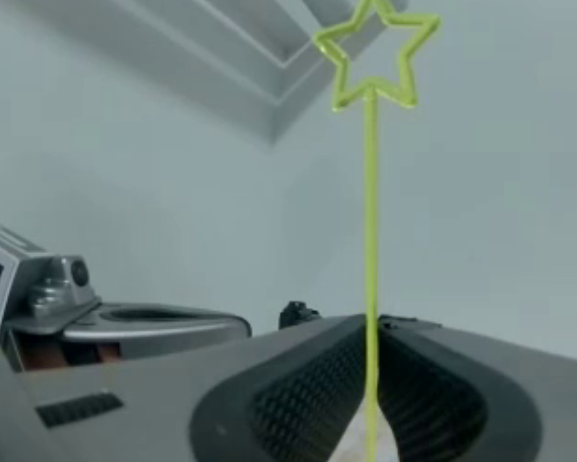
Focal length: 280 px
What is the depth value of point (x=480, y=285)? In centimeters, please.
51.2 cm

camera to point (x=516, y=116) distance pls
In centimeters, please.
46.7 cm

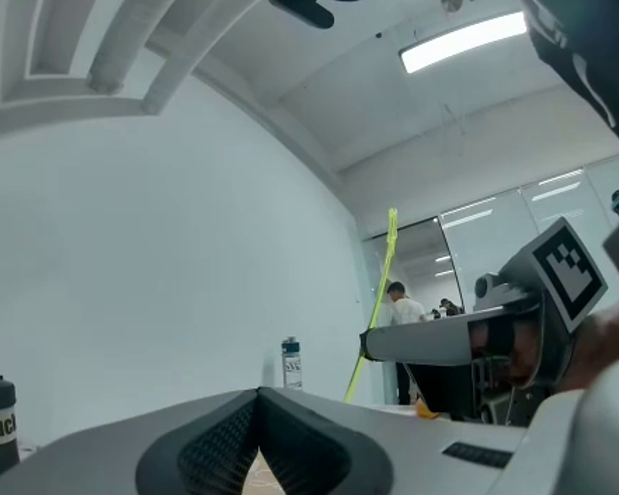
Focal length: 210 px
What is the depth value of point (x=357, y=397)? In centimeters, please.
137.7 cm

camera to point (x=280, y=157) distance pls
In centimeters, please.
144.2 cm

